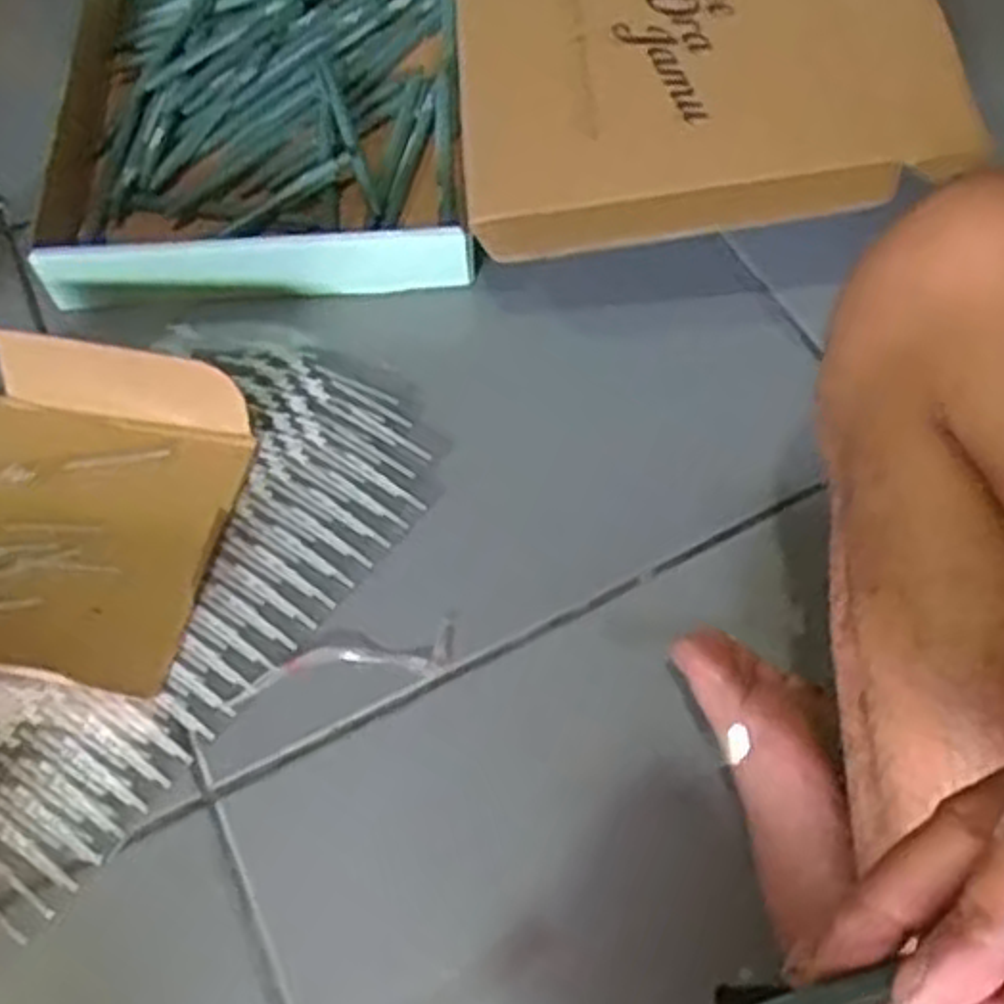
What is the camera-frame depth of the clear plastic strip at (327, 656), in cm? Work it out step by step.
Edge pixels: (247, 690), (455, 656)
True size parallel to the image plane ≈ 10.6 cm
Size in pixels = sqrt((455 - 247)^2 + (690 - 656)^2) = 211 px
Focal length ≈ 1140 px
Depth = focal length * true size / size in pixels = 1140 * 10.6 / 211 = 57.3 cm
